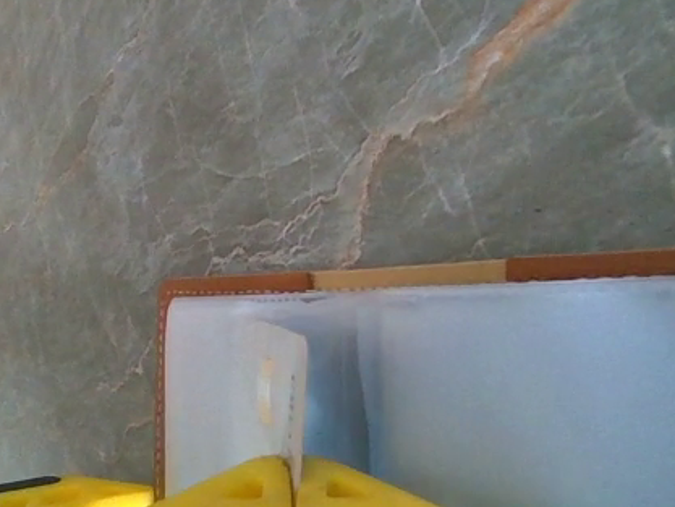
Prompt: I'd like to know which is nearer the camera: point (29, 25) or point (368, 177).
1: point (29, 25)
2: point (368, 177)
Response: 2

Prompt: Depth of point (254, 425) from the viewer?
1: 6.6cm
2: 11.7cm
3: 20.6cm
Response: 2

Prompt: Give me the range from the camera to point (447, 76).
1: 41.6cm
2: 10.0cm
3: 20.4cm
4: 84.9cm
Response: 2

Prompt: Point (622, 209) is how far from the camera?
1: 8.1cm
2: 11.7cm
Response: 1

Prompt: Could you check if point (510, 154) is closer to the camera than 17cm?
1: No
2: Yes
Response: 2

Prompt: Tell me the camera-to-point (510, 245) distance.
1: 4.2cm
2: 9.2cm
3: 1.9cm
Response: 2

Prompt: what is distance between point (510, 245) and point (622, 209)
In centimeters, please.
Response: 1.6cm

